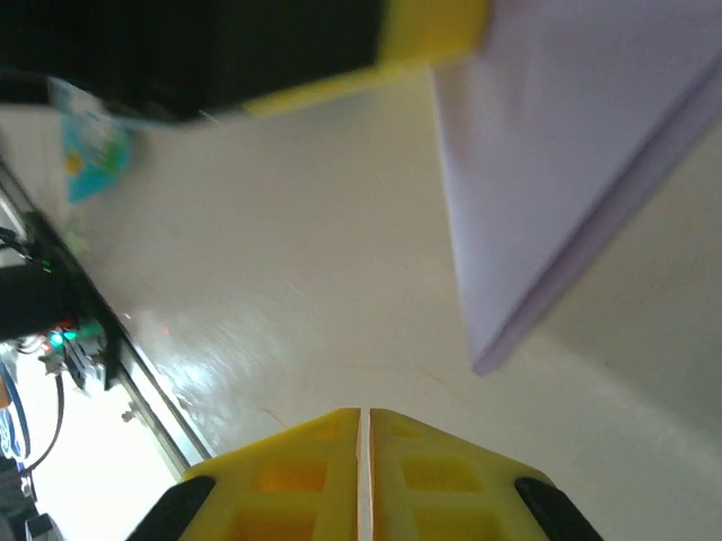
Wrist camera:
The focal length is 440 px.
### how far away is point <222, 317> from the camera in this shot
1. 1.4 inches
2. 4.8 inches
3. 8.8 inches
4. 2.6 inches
3

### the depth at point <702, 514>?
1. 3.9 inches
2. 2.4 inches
1

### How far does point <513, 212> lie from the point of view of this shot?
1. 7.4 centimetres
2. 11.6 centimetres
2

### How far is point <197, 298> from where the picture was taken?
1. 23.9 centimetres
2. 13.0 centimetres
1

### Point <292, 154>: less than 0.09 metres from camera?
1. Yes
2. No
2

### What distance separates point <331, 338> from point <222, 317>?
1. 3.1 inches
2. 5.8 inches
1

